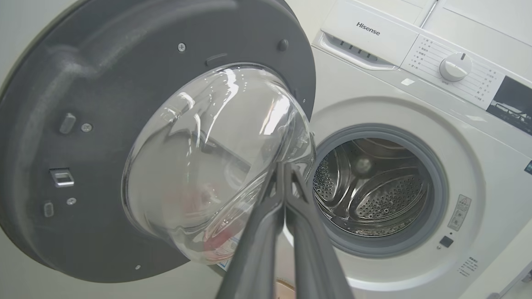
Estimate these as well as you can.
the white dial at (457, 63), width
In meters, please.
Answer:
0.058
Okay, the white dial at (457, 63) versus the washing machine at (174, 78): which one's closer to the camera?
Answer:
washing machine
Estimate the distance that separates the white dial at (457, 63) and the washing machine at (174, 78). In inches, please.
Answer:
19.3
